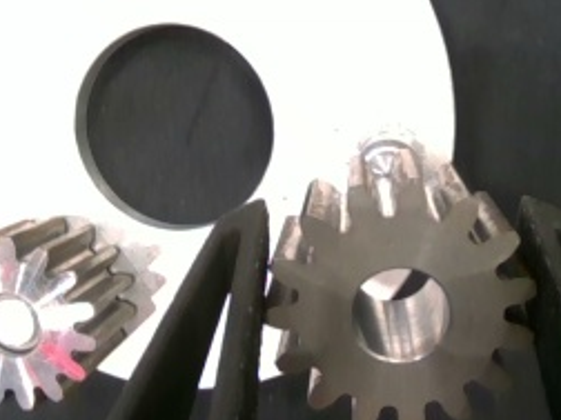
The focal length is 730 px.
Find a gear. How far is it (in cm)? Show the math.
Pixel: (370, 341)
Edges: (309, 187), (464, 385)
Size in pixels = √((464 − 309)² + (385 − 187)²) = 251 px
Actual size ≈ 3.9 cm
Depth = focal length × actual size / size in pixels = 730 × 3.9 / 251 = 11.3 cm
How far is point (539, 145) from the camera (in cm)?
17.7
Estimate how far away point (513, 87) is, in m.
0.175
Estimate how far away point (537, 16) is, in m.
0.170
